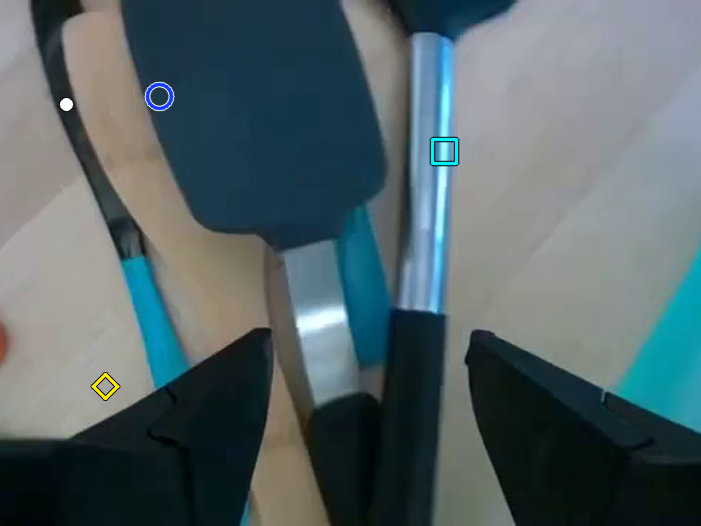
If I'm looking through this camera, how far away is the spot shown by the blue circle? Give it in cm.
Approx. 14.9 centimetres

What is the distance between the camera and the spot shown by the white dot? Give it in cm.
Approx. 16.8 centimetres

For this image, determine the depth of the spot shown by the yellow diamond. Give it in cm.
Approx. 15.9 centimetres

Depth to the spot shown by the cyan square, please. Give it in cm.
Approx. 17.1 centimetres

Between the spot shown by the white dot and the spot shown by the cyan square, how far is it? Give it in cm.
Approx. 13.9 centimetres

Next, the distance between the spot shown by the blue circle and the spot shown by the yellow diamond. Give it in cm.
Approx. 10.0 centimetres

